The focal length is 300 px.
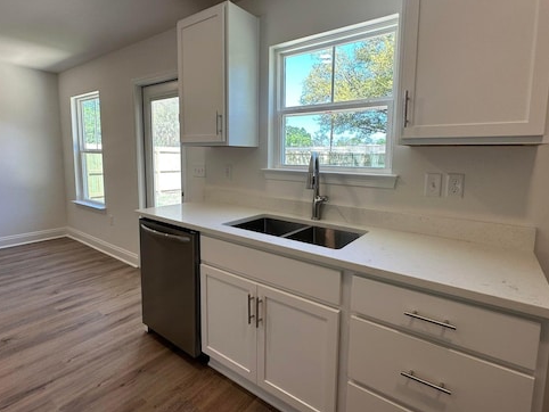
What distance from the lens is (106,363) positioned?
2.01 metres

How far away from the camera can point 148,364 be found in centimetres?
200

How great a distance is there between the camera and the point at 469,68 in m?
1.14

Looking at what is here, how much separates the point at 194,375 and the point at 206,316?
377 mm

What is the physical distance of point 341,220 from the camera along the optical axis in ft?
6.07

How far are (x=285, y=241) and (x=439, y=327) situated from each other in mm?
700

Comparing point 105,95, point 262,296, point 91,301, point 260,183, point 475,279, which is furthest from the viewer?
point 105,95

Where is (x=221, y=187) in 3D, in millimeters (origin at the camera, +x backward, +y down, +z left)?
(-2535, -167, 438)

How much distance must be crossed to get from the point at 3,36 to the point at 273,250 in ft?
11.7

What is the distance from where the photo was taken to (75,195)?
451cm

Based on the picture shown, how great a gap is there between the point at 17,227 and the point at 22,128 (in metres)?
1.36

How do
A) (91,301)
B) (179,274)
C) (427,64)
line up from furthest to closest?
(91,301), (179,274), (427,64)

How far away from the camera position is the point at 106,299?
2.81 metres

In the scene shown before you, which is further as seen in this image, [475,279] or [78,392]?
[78,392]

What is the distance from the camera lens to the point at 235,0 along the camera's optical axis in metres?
2.17

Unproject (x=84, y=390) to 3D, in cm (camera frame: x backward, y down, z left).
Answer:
(-179, 102, 105)

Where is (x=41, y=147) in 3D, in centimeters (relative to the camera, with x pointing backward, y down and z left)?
(-438, -86, 332)

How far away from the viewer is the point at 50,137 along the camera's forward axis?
4.44 metres

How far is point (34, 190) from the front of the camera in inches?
173

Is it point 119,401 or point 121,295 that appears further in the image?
point 121,295

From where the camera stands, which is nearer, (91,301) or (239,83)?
(239,83)

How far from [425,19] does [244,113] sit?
123cm

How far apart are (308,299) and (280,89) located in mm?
1472
